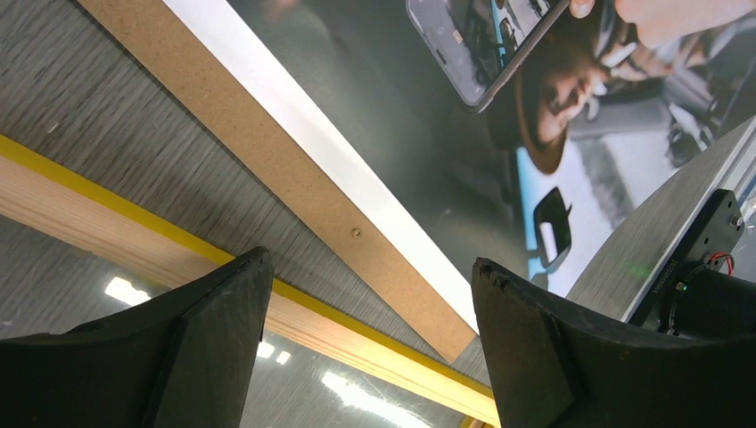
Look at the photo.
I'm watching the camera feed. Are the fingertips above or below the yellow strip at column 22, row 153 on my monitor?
below
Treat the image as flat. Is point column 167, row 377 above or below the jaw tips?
below
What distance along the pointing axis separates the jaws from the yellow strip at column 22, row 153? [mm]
7 mm
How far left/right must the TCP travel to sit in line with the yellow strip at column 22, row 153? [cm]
10.5 cm left
